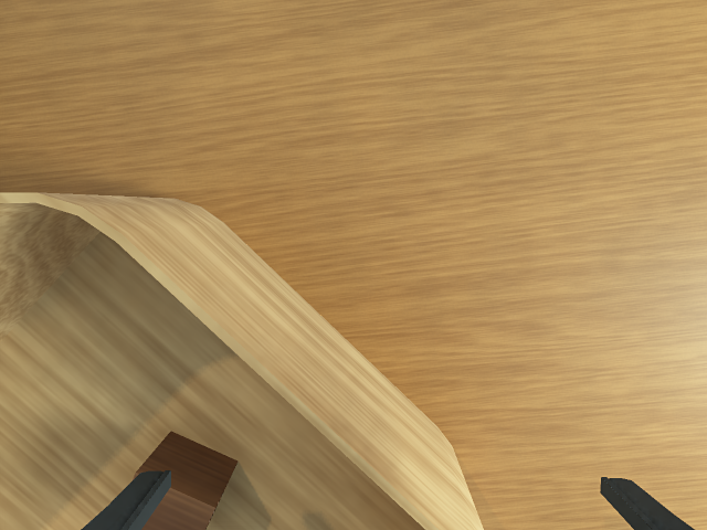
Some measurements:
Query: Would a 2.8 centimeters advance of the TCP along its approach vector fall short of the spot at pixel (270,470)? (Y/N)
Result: Y
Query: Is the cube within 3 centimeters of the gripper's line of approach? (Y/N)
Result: N
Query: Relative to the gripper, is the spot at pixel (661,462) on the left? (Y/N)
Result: N
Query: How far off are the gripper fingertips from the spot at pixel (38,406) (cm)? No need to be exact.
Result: My estimate: 15 centimeters.
